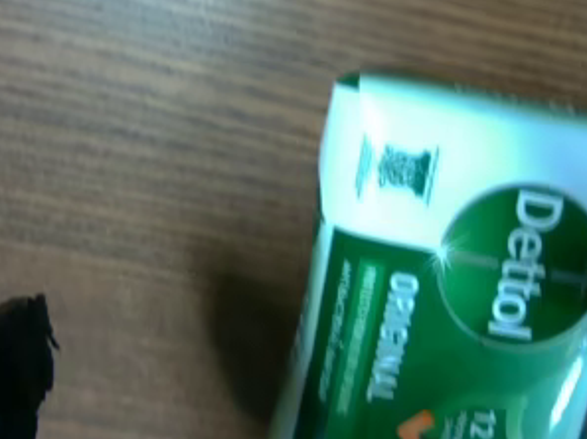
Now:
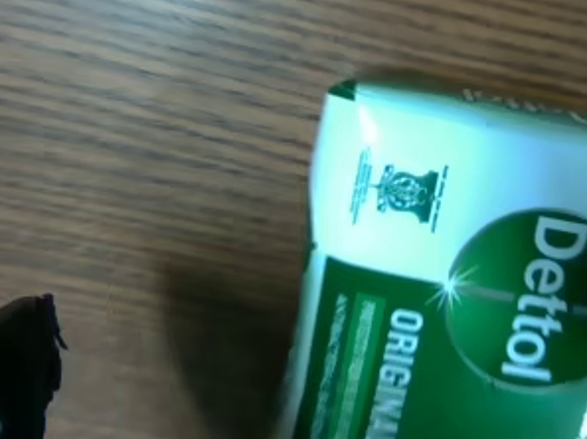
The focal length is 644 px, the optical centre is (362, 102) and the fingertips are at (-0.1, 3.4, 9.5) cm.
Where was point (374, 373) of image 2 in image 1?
[375, 332]
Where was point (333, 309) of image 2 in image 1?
[339, 274]
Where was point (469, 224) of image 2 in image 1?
[458, 197]
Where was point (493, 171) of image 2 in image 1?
[479, 150]
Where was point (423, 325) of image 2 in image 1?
[419, 288]
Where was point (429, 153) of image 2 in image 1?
[423, 135]
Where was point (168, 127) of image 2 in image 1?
[191, 120]
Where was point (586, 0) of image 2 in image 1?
[564, 6]
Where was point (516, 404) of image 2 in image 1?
[501, 360]
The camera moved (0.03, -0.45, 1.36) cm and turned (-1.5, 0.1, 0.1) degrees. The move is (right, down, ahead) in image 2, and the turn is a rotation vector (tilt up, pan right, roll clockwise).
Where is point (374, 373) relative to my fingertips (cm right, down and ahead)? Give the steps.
In image 1: (375, 332)
Lens distortion: small
Without the rotation = (375, 332) rotated by (1.5, -0.1, -0.1) degrees = (374, 313)
Parallax in y = 313 − 373 = -60 px
Pixels from centre = 313 − 102 = 211 px
Depth = (focal length × move down − pixels from centre × move ahead) ÷ parallax = (644 × (-0.45) − 211 × 1.36) ÷ (-60) = (-289.8 − 286.96) ÷ (-60) = -576.76 ÷ (-60) = 9.6 cm
Right of the camera = (x − centre x) × depth ÷ focal length = (374 − 362) × 9.6 ÷ 644 = 0.2 cm
Down from the camera = (y − centre y) × depth ÷ focal length = (373 − 102) × 9.6 ÷ 644 = 4.0 cm
Offset = (right, down, depth) − fingertips = (0.2, 4.0, 9.6) − (-0.1, 3.4, 9.5) = (0.3, 0.6, 0.1) cm
Would the fingertips close on that exact spot? yes
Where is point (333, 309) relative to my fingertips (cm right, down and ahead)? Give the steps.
In image 1: (339, 274)
Lens distortion: small
Without the rotation = (339, 274) rotated by (1.5, -0.1, -0.1) degrees = (338, 256)
Parallax in y = 256 − 309 = -53 px
Pixels from centre = 256 − 102 = 154 px
Depth = (focal length × move down − pixels from centre × move ahead) ÷ parallax = (644 × (-0.45) − 154 × 1.36) ÷ (-53) = (-289.8 − 209.44) ÷ (-53) = -499.24 ÷ (-53) = 9.4 cm
Right of the camera = (x − centre x) × depth ÷ focal length = (333 − 362) × 9.4 ÷ 644 = -0.4 cm
Down from the camera = (y − centre y) × depth ÷ focal length = (309 − 102) × 9.4 ÷ 644 = 3.0 cm
Offset = (right, down, depth) − fingertips = (-0.4, 3.0, 9.4) − (-0.1, 3.4, 9.5) = (-0.3, -0.4, -0.1) cm
Would the fingertips close on that exact spot? yes
